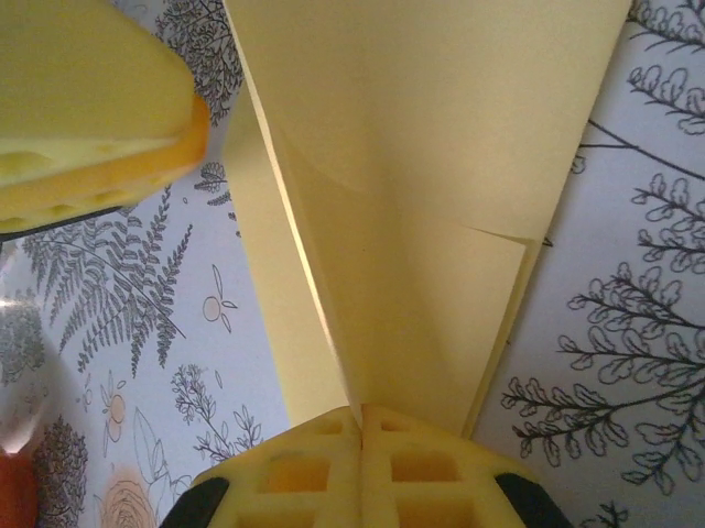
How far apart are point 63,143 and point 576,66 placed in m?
0.088

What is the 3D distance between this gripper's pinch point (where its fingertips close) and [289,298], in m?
0.039

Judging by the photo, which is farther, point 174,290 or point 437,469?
point 174,290

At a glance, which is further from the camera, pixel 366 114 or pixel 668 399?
pixel 366 114

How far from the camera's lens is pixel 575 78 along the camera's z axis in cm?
7.8

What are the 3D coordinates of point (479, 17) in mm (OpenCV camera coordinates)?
(25, -50, 87)

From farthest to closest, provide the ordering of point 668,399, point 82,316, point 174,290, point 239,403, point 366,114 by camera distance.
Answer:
point 82,316
point 174,290
point 239,403
point 366,114
point 668,399

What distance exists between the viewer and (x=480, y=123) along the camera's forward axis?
0.282 feet

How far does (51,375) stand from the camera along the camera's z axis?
0.654ft

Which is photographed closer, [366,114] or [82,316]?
[366,114]

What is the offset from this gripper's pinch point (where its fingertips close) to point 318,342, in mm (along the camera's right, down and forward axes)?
(-10, -16, 16)

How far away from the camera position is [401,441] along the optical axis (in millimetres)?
73

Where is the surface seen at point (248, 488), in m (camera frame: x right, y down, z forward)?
(-0.015, 0.032, 0.060)

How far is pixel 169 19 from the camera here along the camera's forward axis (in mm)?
166

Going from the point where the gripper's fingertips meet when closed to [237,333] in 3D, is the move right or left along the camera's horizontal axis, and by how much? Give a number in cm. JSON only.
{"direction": "left", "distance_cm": 3.6}

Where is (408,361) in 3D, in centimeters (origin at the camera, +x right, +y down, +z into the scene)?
(1.1, 2.1, 9.2)

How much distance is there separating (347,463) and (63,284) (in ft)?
0.634

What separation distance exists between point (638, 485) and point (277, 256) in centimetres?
9.2

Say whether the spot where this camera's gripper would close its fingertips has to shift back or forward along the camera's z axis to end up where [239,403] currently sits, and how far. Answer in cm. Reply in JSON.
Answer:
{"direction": "forward", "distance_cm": 2.9}

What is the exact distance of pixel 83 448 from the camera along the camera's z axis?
17.5 cm

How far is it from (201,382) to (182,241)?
0.157 feet

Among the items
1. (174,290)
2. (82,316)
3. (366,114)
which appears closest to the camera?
(366,114)

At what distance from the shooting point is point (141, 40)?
0.072 m

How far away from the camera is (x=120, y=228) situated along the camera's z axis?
0.173m

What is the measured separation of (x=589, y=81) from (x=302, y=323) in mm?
82

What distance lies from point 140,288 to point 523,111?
142 millimetres

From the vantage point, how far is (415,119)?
94mm
